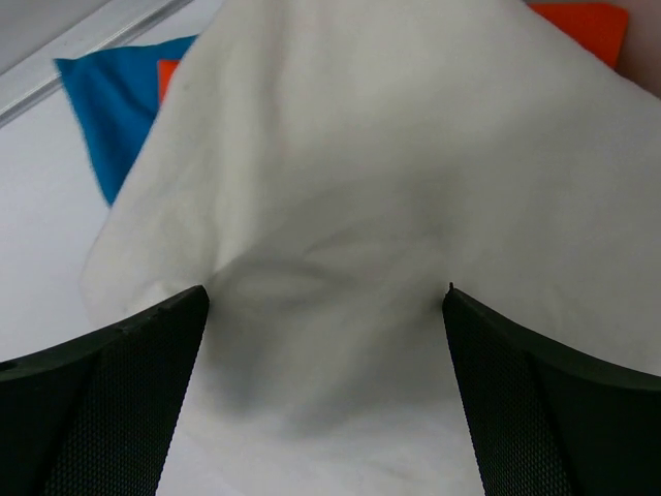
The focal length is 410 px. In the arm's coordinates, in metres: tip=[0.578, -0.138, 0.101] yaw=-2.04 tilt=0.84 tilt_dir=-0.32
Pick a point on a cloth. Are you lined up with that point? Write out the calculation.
Cloth: at (347, 157)
Going straight down, the gripper lands at: (324, 296)
Gap right in the picture ≈ 0.008 m
Gap up in the picture ≈ 0.051 m
Picture right, in the arm's axes = (cos(yaw), sin(yaw)) = (cos(-2.04), sin(-2.04)) = (-0.452, -0.892)
Picture up, in the arm's axes = (-sin(yaw), cos(yaw)) = (0.892, -0.452)
Move = gap right · picture right + gap up · picture up = 0.008 · (-0.452, -0.892) + 0.051 · (0.892, -0.452) = (0.042, -0.030) m
New position = tip + move = (0.578, -0.138) + (0.042, -0.030) = (0.620, -0.168) m
Length of the move = √(0.042² + (-0.030)²) = 0.052 m
Lined up (within 0.02 m)? 0.052 ≥ 0.02, so no
